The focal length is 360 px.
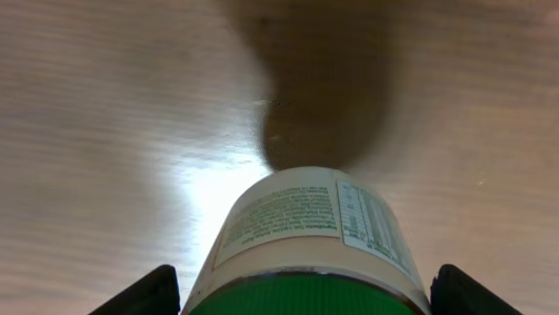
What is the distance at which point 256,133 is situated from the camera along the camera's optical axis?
168 millimetres

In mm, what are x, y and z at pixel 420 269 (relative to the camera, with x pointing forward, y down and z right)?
(193, 62, 78)

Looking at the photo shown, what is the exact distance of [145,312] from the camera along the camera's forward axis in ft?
0.26

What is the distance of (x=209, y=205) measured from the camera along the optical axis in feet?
0.60

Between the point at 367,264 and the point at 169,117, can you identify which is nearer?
the point at 367,264

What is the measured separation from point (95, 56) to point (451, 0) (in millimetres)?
152

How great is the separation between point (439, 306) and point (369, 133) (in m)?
0.10

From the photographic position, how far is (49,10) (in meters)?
0.15

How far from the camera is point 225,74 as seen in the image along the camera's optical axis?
0.16m

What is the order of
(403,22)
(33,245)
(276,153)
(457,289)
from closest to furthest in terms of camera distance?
1. (457,289)
2. (403,22)
3. (276,153)
4. (33,245)

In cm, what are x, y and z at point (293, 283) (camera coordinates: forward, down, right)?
(7.1, 2.5, 0.3)

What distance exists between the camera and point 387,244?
0.289 ft

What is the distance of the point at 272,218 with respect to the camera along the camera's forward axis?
90mm

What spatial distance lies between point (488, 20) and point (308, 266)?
135mm

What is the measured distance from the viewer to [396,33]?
150 millimetres

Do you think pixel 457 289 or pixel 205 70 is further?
pixel 205 70

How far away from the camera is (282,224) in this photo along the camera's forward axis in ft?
0.28

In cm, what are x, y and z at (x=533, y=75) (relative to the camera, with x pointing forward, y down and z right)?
(15.3, -3.7, 11.3)

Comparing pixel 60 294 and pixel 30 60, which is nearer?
pixel 30 60

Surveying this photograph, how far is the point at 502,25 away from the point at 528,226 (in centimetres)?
10.5

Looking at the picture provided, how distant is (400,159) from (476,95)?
0.04 m

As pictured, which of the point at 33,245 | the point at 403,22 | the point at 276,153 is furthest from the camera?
the point at 33,245
